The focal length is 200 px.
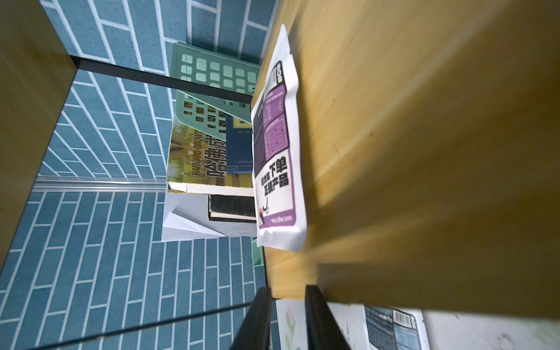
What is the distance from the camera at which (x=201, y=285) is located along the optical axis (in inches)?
25.15

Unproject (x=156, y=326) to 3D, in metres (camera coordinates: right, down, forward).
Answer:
(-0.358, 0.386, 0.557)

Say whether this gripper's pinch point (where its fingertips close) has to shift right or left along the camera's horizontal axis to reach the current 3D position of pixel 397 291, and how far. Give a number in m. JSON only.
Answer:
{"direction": "right", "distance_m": 0.036}

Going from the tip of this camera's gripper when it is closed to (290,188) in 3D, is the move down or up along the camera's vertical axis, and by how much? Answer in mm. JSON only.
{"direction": "up", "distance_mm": 46}

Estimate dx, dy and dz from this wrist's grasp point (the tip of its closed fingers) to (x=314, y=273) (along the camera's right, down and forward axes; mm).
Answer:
(17, -4, 10)

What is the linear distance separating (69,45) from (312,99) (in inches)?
17.35

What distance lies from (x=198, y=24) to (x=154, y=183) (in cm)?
55.4

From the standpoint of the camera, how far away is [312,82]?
0.356 ft

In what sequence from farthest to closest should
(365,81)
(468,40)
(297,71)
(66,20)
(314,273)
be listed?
(66,20) > (297,71) > (314,273) > (365,81) > (468,40)

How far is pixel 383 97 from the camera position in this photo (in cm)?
6.5

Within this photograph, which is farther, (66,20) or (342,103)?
(66,20)

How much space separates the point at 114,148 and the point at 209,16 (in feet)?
1.446

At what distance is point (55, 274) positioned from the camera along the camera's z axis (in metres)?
0.527

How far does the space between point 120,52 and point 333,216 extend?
1.453ft

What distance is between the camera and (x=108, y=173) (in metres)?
0.624

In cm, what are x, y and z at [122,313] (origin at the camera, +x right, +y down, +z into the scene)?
(-44.4, 34.2, 54.2)

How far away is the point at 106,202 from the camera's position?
25.16 inches

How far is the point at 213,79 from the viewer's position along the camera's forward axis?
0.324 m

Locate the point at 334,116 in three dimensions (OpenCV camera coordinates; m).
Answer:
(0.024, -0.027, 0.090)

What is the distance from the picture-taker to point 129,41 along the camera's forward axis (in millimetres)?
322

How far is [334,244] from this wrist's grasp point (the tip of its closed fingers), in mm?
33

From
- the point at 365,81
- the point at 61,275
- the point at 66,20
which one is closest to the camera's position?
the point at 365,81

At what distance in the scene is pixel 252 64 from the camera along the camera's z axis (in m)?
0.364

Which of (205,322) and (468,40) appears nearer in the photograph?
(468,40)

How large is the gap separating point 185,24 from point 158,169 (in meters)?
0.476

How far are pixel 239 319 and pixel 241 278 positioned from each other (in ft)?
0.364

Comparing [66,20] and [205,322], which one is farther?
[205,322]
